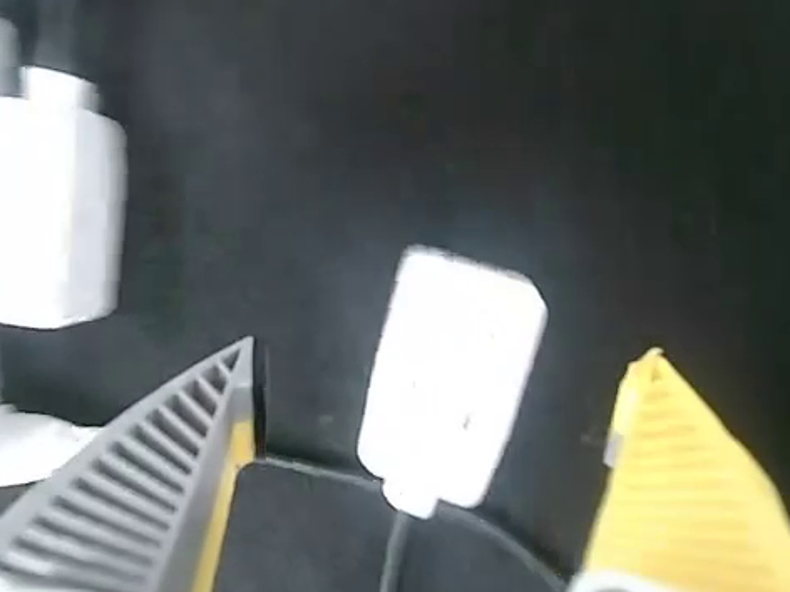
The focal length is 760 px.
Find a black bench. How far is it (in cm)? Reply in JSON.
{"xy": [538, 54], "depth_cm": 17.0}
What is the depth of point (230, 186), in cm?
18.3
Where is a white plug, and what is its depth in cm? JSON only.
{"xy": [454, 338], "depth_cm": 17.7}
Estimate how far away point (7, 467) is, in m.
0.18
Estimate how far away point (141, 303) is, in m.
0.19
